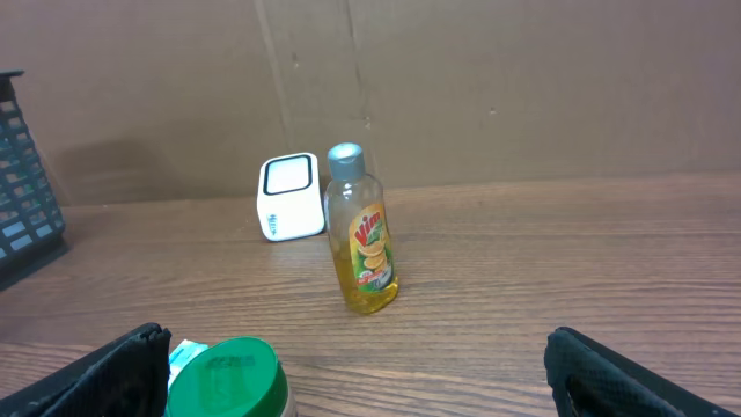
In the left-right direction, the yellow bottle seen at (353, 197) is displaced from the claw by 1.3 centimetres to the left.
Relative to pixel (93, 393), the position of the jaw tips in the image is higher.
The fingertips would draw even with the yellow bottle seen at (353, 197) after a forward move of 23.2 centimetres.
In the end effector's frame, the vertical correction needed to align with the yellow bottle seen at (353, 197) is 5.8 centimetres down.
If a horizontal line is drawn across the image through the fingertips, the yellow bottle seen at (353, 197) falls above it.
